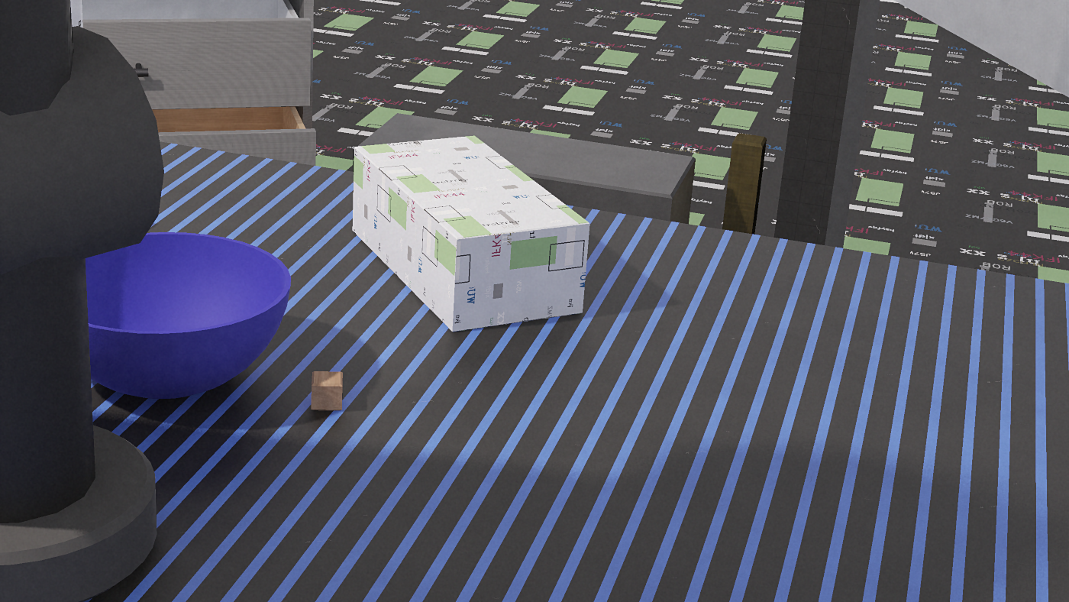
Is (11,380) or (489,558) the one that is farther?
(489,558)

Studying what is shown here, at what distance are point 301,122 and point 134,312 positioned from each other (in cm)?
132.8

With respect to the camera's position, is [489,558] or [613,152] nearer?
[489,558]

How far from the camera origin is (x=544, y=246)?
1071 millimetres

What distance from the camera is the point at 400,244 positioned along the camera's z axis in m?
1.13

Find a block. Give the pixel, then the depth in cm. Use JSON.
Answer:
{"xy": [327, 390], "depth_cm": 95.4}

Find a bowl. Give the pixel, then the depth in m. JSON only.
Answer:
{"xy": [181, 299], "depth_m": 1.030}

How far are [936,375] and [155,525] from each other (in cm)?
49.7

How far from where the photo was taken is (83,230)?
73.0 centimetres

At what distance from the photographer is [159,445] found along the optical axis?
912 mm

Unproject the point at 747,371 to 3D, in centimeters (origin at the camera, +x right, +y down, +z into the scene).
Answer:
(13.1, 4.3, 104.2)

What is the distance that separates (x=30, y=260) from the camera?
0.72 m

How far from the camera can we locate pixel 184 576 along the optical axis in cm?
80.0

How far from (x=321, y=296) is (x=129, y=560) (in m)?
0.34

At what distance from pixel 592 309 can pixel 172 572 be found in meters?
0.39

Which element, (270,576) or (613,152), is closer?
(270,576)

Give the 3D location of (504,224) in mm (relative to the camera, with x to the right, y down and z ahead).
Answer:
(-19, -48, 1065)

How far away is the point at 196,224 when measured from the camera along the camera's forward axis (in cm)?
120.2

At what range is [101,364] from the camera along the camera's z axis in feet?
3.00
